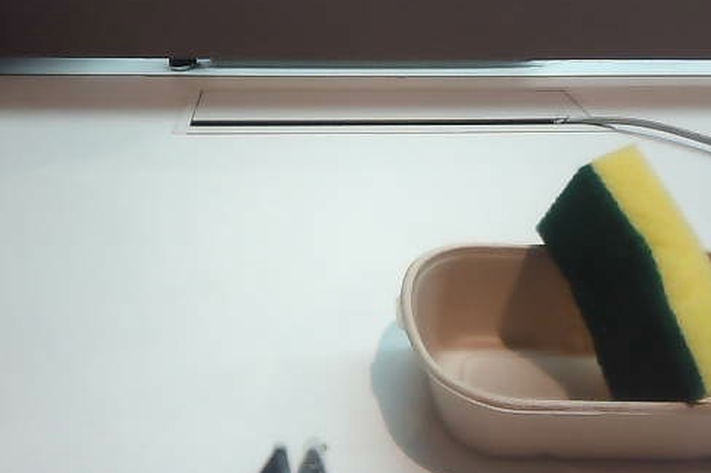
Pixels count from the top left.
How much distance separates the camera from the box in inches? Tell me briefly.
About 13.0in from the camera.
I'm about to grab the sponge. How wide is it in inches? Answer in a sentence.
It's about 2.5in across.
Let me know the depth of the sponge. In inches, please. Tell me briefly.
Around 11.0in.
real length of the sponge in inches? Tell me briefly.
4.1in.
